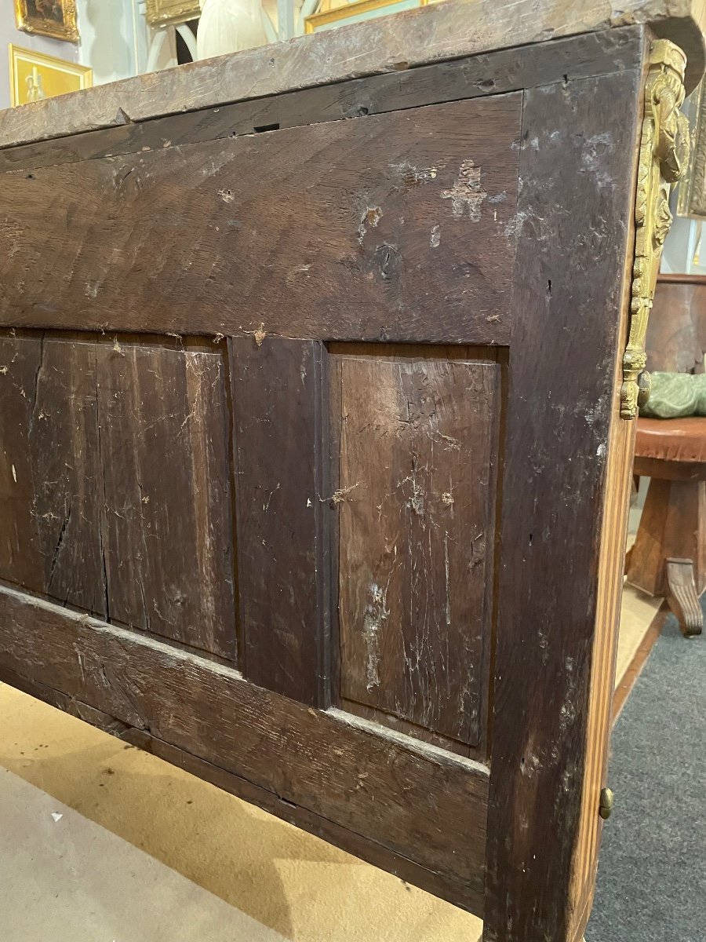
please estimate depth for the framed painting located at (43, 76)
4260 mm
